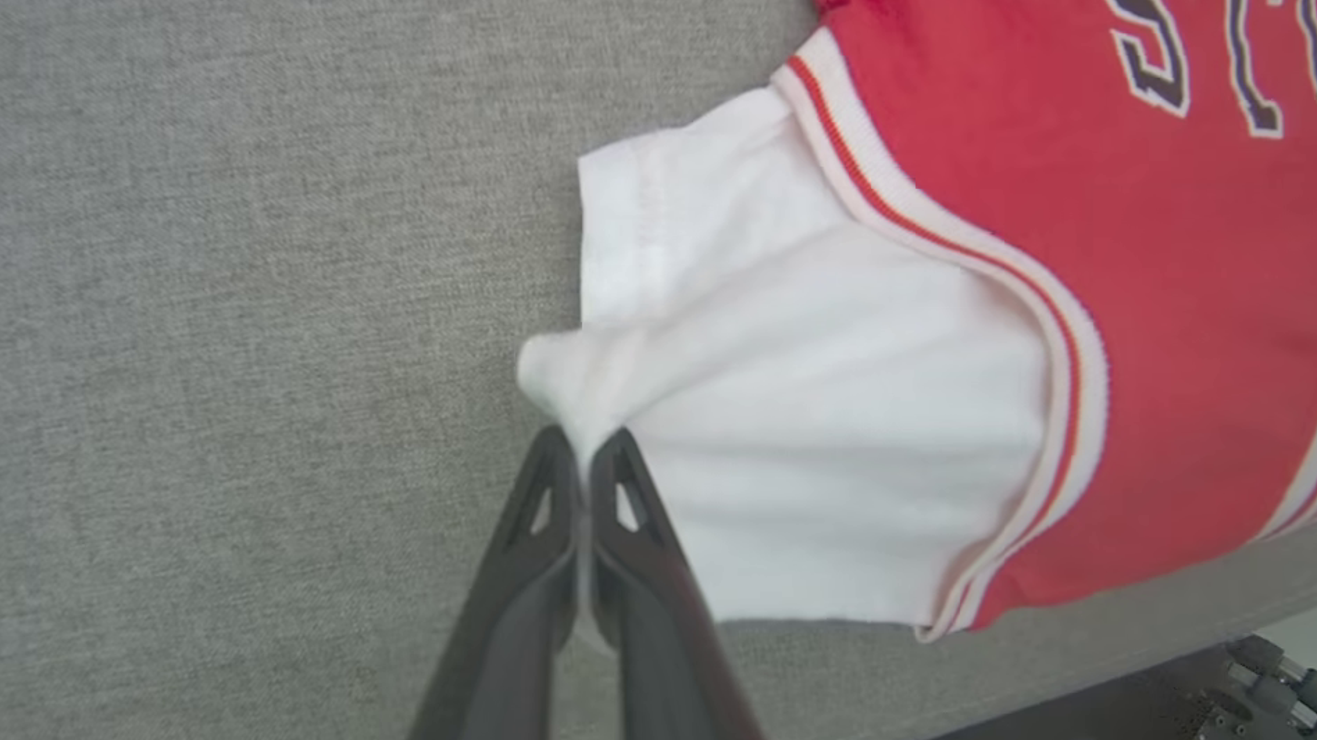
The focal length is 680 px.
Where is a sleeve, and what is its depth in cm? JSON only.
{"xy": [810, 451], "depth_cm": 14.7}
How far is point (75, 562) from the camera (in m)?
0.130
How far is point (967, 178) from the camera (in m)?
0.163
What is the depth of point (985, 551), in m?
0.161
